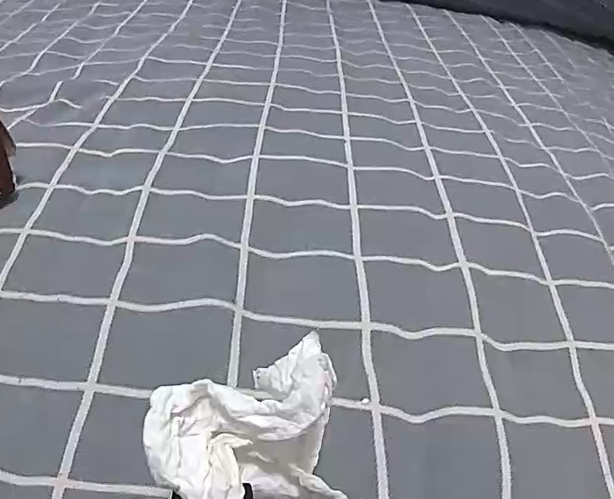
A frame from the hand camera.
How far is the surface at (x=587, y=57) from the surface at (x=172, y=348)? The distance is about 69.1 centimetres.
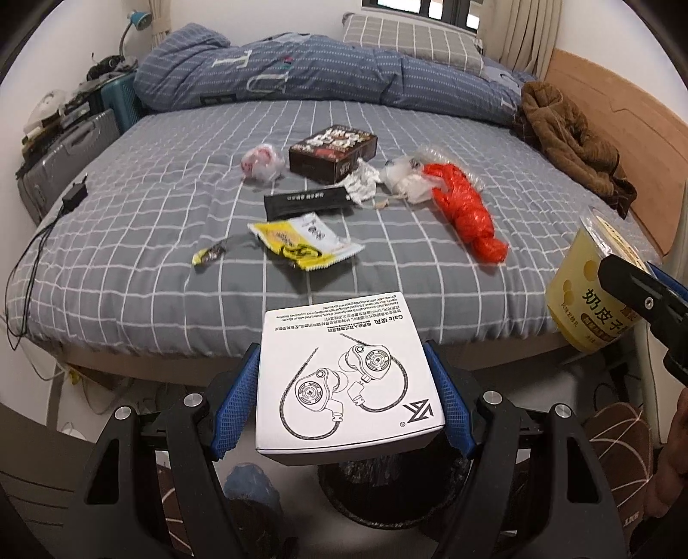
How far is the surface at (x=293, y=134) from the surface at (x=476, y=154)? The distance is about 45.9 centimetres.
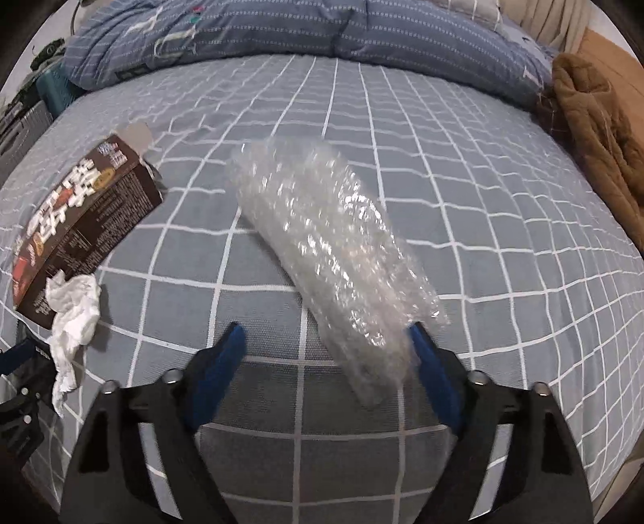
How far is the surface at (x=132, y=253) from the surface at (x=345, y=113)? The distance is about 26.1 centimetres.
